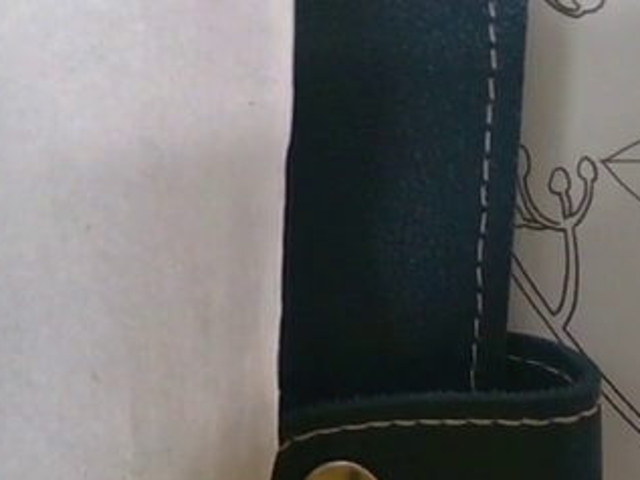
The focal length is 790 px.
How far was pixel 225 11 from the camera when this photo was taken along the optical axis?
79 mm

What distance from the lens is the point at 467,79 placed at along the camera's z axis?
3.44 inches

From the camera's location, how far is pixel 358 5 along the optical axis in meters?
0.089

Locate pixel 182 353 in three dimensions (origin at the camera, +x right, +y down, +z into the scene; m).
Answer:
(-0.014, 0.011, 0.079)

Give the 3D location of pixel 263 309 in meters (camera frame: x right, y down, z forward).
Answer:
(-0.006, 0.007, 0.080)

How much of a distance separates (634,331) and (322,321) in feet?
0.120

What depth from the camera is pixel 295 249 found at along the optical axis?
0.091 m

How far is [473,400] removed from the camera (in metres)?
0.080

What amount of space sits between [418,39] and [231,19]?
22mm

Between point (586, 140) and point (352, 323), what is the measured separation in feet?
0.114

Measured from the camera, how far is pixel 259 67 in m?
0.079

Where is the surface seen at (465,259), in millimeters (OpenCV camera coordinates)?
(16, 2, 88)

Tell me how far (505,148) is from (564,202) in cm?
1.1

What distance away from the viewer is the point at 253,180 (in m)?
0.079

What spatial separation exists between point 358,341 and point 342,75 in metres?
0.030

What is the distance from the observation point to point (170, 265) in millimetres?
78

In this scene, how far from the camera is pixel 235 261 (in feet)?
0.260
